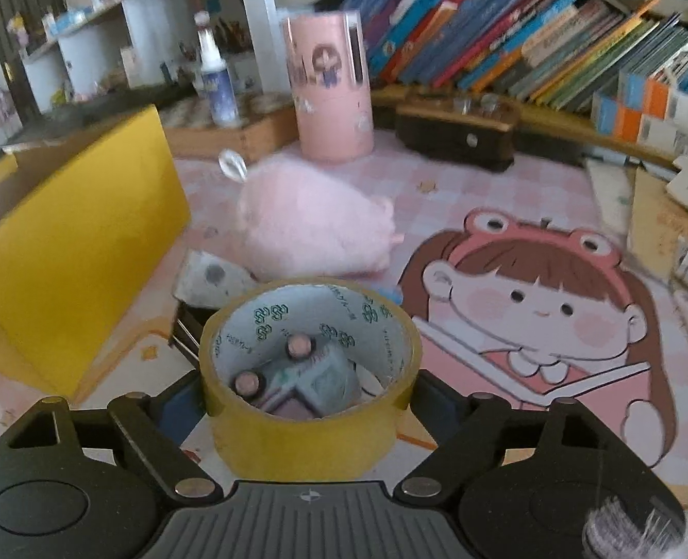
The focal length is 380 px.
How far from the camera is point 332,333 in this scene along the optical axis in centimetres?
17.0

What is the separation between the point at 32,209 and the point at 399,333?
20.9cm

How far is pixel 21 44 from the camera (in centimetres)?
113.4

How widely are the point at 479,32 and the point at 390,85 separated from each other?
0.502 feet

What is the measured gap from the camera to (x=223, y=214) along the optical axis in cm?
34.7

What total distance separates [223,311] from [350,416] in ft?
0.21

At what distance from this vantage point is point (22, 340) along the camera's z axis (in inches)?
6.31

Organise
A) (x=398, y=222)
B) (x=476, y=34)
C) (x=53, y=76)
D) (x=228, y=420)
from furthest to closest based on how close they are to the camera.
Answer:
(x=53, y=76)
(x=476, y=34)
(x=398, y=222)
(x=228, y=420)

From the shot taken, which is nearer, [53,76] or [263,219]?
[263,219]

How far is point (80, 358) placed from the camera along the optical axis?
0.685 feet

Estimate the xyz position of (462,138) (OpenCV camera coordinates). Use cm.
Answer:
(12.2, -14.2, 36.2)

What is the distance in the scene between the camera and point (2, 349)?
174mm

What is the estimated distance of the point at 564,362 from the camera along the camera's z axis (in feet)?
0.64

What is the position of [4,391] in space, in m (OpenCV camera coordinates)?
(-0.258, 0.087, 0.200)

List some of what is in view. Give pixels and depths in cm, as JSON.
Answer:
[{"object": "pink plush", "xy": [311, 235], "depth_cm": 21.4}, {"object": "yellow tape roll", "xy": [308, 369], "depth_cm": 15.2}, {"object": "desk mat", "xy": [540, 319], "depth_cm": 22.1}]

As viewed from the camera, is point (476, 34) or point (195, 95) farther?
point (195, 95)

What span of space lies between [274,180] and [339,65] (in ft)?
0.66

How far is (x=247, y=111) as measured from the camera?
44.9 centimetres
